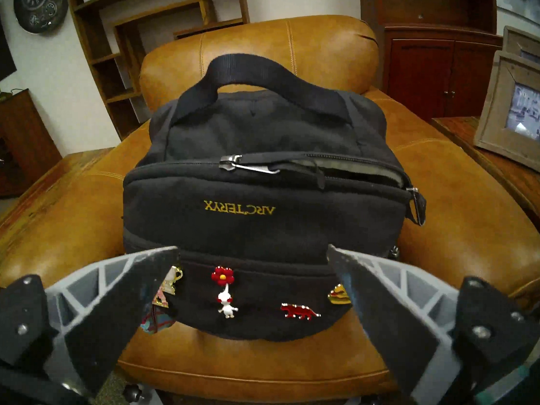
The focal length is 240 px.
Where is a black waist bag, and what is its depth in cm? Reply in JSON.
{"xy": [248, 180], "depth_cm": 15.6}
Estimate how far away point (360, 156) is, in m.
0.150
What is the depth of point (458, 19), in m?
1.272
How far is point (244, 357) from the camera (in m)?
0.356
